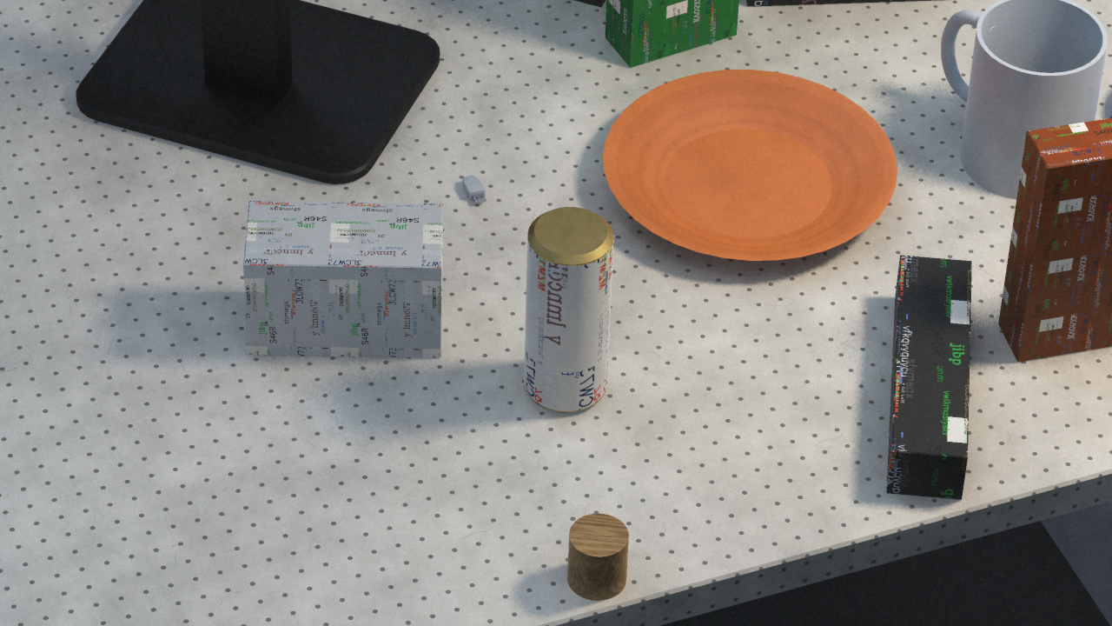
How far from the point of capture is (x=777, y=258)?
2371 mm

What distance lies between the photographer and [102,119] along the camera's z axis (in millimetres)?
2486

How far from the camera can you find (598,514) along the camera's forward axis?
2174 mm

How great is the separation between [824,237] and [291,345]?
0.364 m

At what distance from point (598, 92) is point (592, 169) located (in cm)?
8.3

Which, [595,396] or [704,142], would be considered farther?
[704,142]

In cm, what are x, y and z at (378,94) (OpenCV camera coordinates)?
(-12.3, -15.2, 250.5)

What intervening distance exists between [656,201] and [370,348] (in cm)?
23.9

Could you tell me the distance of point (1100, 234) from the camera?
227.5cm

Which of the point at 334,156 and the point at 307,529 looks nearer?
the point at 307,529

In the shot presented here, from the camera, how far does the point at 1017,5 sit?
2.445m

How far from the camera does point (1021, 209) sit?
228.3cm

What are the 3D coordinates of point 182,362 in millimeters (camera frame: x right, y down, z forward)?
(-240, 32, 2318)

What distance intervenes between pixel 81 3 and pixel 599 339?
0.549 metres

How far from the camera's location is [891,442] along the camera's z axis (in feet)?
7.314

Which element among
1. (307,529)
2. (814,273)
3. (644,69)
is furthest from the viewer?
(644,69)

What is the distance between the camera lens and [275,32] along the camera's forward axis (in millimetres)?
2452
